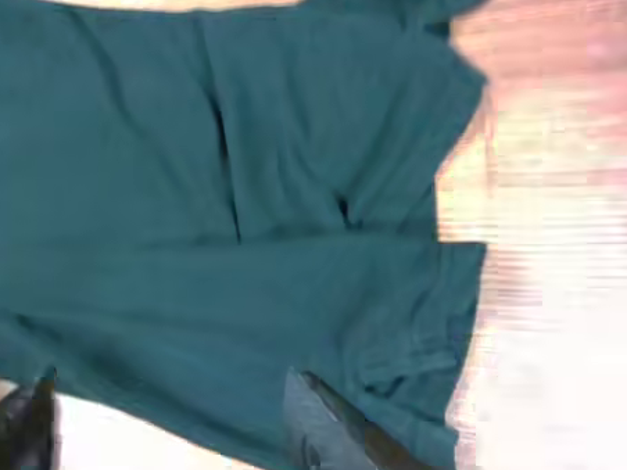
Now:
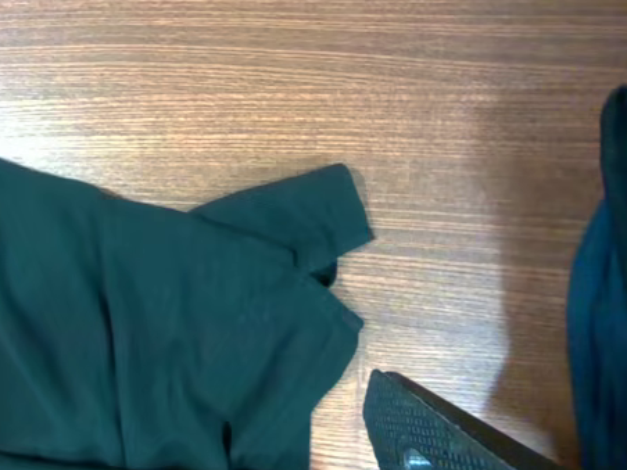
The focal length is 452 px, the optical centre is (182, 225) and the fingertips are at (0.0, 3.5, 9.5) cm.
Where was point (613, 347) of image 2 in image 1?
out of view
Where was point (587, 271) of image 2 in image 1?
out of view
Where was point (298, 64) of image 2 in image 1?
out of view
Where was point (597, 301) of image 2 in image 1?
out of view
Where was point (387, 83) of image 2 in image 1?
out of view
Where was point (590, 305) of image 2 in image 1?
out of view
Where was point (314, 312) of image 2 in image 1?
[426, 64]
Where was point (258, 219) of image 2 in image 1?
out of view
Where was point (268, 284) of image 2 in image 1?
[375, 50]
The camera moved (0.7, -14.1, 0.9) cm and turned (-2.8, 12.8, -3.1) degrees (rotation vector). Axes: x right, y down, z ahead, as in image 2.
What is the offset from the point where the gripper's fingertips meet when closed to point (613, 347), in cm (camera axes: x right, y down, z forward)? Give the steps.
Same point in image 1: out of view, so can't triangulate
Estimated depth ≈ 21.7 cm
Right of the camera ≈ 20.9 cm
Down from the camera ≈ 5.9 cm
Offset = (right, down, depth) − fingertips = (20.9, 5.9, 21.7) − (0.0, 3.5, 9.5) = (20.9, 2.4, 12.2) cm
Would closing now pinch that exact spot? no
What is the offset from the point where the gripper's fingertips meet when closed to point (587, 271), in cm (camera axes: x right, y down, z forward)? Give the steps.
Same point in image 1: out of view, so can't triangulate
Estimated depth ≈ 23.4 cm
Right of the camera ≈ 21.3 cm
Down from the camera ≈ 2.4 cm
Offset = (right, down, depth) − fingertips = (21.3, 2.4, 23.4) − (0.0, 3.5, 9.5) = (21.3, -1.1, 13.9) cm
Would closing now pinch that exact spot? no
